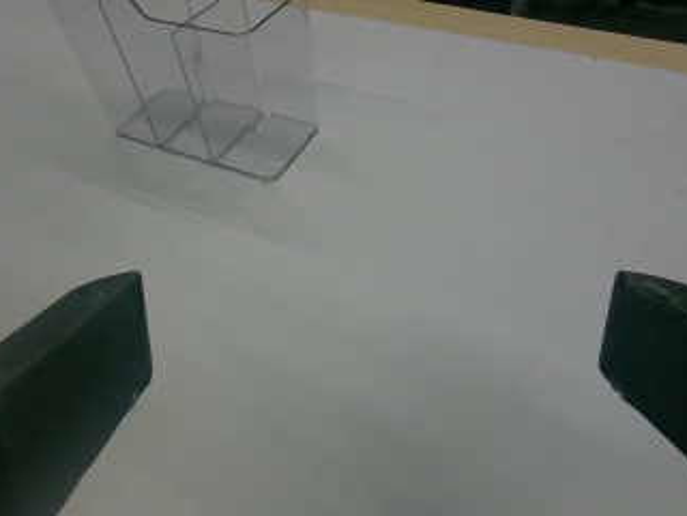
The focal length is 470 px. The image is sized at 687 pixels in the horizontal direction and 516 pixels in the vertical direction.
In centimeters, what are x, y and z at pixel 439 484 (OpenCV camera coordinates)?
(3.3, 8.0, 16.4)

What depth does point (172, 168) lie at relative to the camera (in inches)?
10.94

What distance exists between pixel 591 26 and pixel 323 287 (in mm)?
1812

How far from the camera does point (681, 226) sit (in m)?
0.234

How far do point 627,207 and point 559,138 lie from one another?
0.199 feet

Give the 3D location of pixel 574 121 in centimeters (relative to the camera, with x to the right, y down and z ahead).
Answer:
(14.2, -8.4, 29.1)

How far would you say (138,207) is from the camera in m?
0.258

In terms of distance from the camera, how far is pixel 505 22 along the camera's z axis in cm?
41.7

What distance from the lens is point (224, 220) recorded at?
24.9 centimetres

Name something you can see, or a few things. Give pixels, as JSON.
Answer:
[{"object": "clear plastic organizer", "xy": [202, 74]}]

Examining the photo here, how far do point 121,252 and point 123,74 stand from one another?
0.100 metres

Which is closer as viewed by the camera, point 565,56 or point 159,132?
point 159,132

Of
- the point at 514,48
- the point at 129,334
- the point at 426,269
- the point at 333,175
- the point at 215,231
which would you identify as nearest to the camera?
the point at 129,334

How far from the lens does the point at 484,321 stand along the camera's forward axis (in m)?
0.205

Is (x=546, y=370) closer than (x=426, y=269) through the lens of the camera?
Yes

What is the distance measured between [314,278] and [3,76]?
325mm

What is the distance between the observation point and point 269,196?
0.848 ft

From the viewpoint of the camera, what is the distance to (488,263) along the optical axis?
0.225m
